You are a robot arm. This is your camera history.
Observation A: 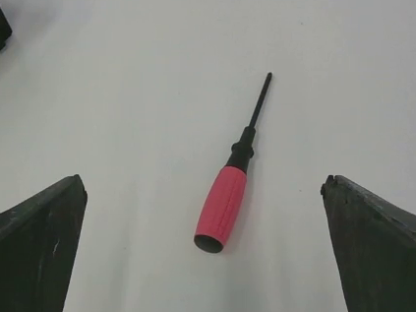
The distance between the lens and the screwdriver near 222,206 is 10.5 inches.
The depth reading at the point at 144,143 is 12.7 inches.
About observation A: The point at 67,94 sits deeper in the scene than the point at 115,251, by 3.1 inches.
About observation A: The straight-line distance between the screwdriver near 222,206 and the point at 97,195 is 3.6 inches.
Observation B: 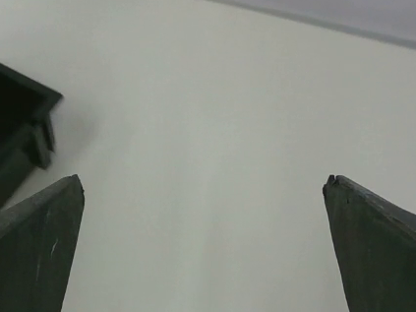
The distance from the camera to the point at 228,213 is 16.5 inches.
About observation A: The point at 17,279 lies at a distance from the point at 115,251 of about 7.2 inches.
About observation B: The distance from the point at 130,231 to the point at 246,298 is 4.7 inches.
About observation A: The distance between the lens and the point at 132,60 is 14.7 inches.
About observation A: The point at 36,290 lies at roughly 4.3 inches from the camera.
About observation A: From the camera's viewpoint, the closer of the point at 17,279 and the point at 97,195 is the point at 17,279.
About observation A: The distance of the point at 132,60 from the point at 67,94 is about 2.5 inches.
